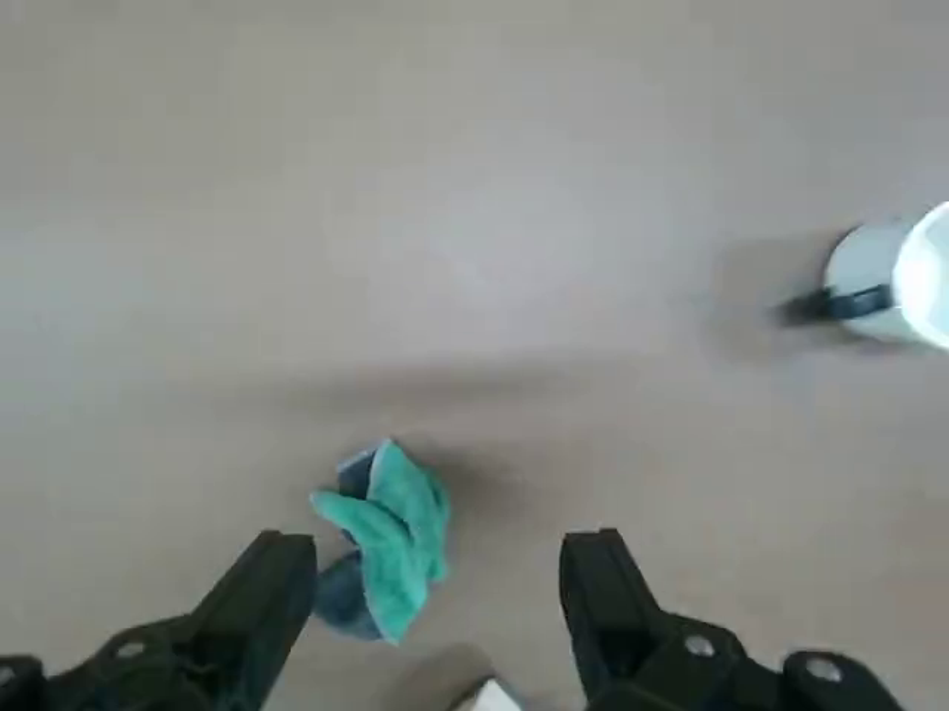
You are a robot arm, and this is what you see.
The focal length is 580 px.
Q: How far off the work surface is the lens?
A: Approximately 43.1 cm.
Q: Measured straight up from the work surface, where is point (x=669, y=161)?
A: Approximately 0.0 cm.
